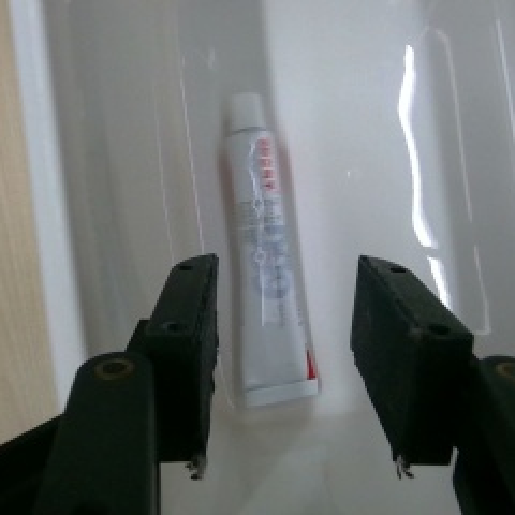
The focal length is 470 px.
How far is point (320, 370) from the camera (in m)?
0.22
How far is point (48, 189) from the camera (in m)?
0.23
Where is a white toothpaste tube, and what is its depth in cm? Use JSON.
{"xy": [269, 267], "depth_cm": 20.9}
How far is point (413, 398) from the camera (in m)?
0.07
